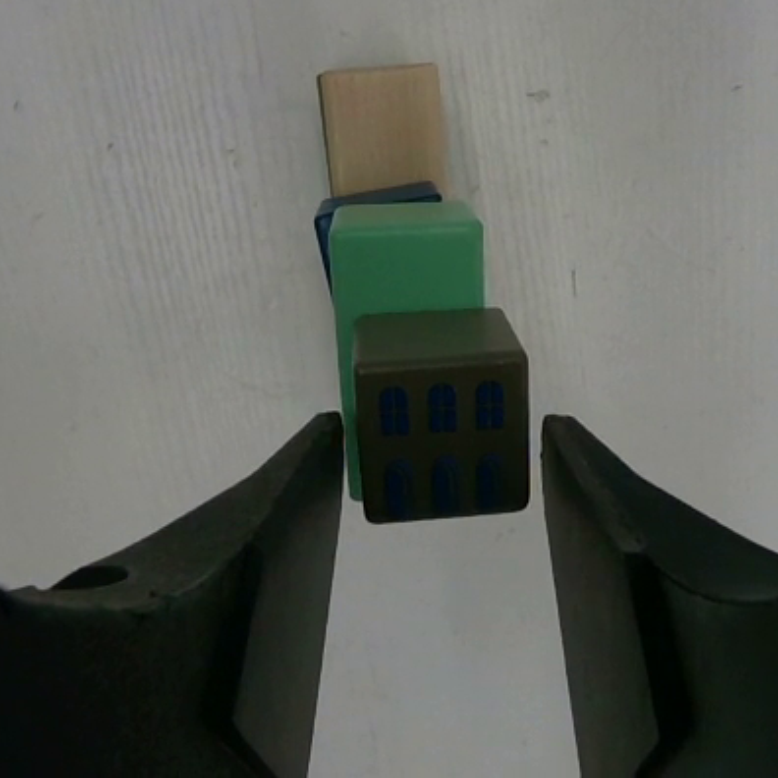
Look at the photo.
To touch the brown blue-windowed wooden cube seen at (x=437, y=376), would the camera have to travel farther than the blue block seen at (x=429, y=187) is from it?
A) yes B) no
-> B
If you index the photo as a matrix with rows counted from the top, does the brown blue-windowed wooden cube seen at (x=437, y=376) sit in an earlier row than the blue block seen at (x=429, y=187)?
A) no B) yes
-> A
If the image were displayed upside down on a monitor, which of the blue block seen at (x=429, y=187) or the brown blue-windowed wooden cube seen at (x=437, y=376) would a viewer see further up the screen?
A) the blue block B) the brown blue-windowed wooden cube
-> B
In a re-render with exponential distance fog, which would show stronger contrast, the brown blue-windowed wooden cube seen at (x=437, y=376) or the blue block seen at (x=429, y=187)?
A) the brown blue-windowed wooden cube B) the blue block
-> A
